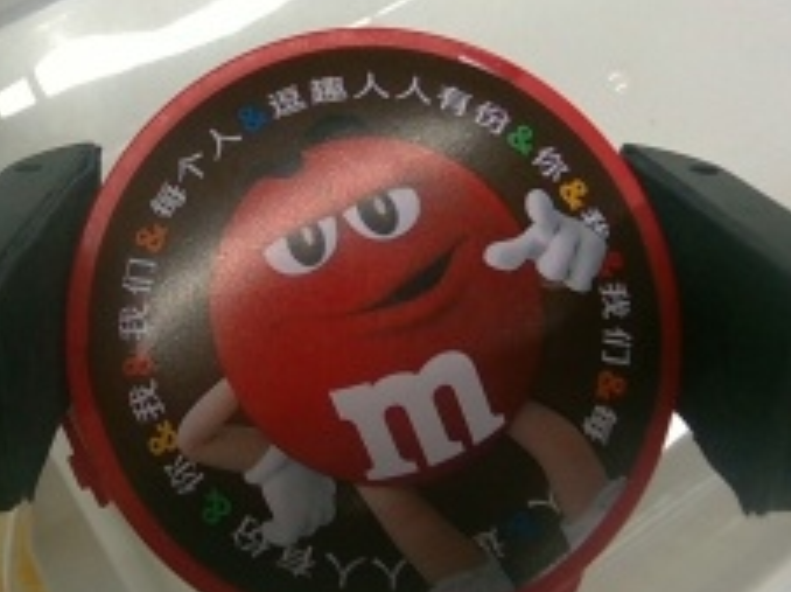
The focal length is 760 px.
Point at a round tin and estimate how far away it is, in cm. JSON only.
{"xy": [369, 338], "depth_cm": 7.4}
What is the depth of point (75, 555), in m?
0.166
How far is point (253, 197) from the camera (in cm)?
7.7
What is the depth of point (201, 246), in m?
0.076
